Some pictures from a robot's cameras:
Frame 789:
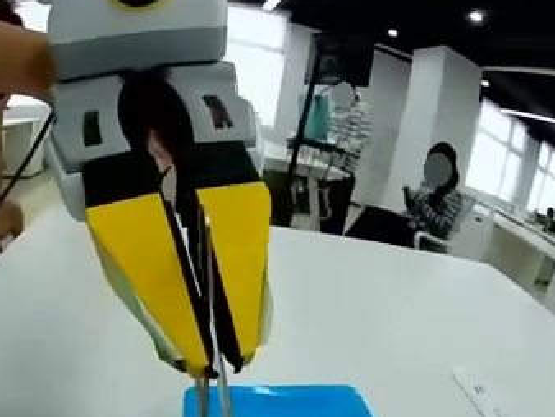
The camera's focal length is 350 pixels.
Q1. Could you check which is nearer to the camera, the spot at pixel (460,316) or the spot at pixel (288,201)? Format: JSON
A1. {"answer": "spot at pixel (460,316)"}

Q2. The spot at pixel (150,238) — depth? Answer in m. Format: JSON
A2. {"answer_m": 0.08}

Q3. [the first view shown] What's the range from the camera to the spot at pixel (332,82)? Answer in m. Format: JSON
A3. {"answer_m": 1.83}

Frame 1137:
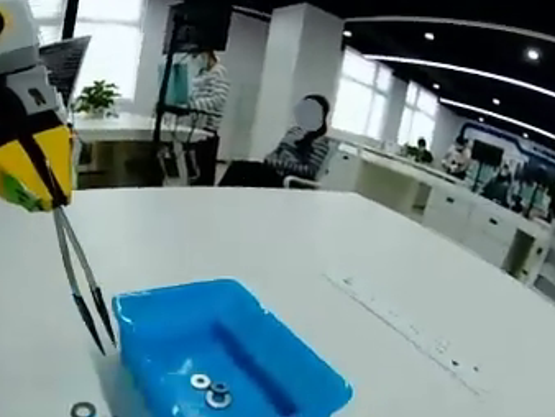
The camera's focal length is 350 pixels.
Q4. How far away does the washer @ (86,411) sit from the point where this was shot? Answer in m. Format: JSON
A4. {"answer_m": 0.19}

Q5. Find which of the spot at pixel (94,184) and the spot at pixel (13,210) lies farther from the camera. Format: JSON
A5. {"answer": "spot at pixel (94,184)"}

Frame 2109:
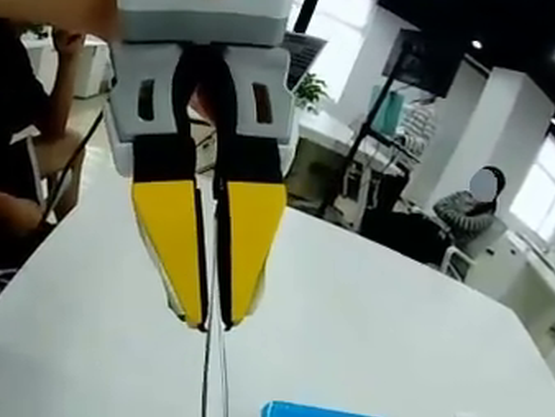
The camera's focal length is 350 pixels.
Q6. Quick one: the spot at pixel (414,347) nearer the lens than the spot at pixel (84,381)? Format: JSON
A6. {"answer": false}

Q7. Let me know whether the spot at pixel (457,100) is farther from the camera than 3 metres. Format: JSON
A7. {"answer": true}

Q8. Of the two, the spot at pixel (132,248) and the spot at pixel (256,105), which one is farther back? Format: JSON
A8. {"answer": "spot at pixel (132,248)"}

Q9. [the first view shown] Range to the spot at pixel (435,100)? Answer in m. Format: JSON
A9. {"answer_m": 3.75}

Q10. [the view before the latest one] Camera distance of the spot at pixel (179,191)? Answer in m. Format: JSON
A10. {"answer_m": 0.78}

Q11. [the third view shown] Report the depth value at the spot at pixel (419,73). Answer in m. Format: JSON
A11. {"answer_m": 1.67}

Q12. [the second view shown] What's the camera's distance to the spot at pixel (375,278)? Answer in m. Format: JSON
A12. {"answer_m": 0.54}

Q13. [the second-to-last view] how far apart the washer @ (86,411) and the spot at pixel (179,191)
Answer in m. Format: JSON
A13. {"answer_m": 0.63}

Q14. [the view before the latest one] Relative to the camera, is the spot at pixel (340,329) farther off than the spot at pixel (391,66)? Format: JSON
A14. {"answer": false}

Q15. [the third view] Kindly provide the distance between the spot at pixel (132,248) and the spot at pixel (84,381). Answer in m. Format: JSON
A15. {"answer_m": 0.20}

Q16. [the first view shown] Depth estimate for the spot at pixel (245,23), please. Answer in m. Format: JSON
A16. {"answer_m": 4.05}

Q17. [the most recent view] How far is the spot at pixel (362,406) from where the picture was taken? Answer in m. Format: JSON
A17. {"answer_m": 0.33}

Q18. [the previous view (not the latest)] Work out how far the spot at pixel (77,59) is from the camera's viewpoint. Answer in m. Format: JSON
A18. {"answer_m": 0.68}

